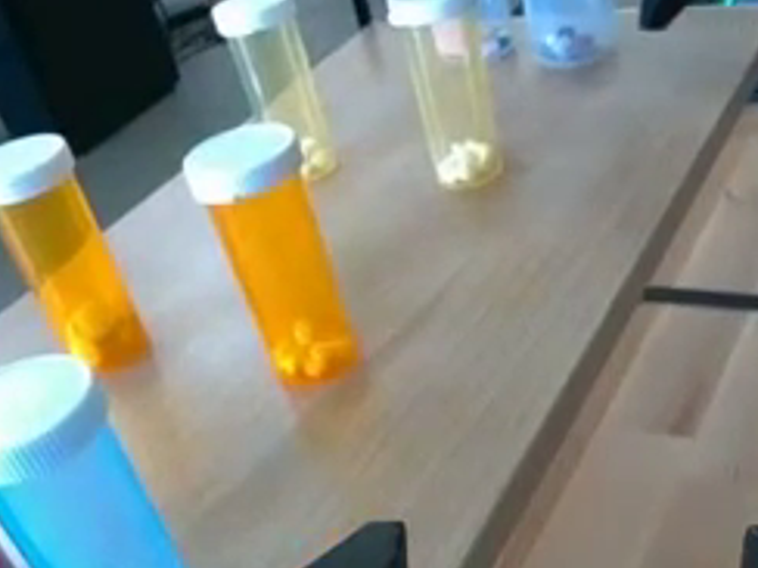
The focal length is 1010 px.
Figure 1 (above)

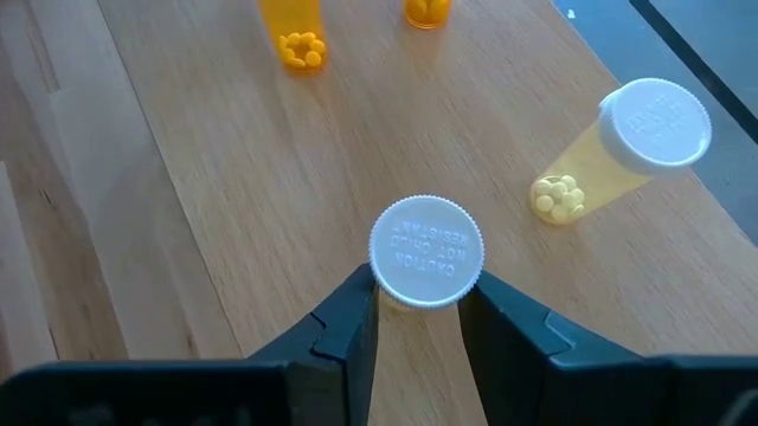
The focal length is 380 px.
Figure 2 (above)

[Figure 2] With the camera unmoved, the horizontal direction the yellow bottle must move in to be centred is left.
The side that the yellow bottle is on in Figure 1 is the left.
